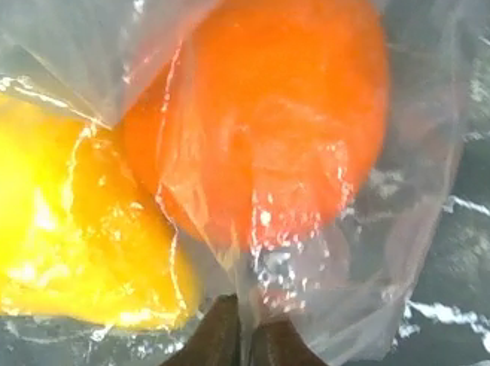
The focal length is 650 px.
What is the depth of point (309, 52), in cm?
15.9
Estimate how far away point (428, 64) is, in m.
0.21
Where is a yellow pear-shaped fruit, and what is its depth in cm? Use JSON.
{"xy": [48, 238], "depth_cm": 17.8}
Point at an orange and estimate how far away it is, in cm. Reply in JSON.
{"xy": [258, 116], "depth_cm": 15.5}
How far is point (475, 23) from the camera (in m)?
0.20
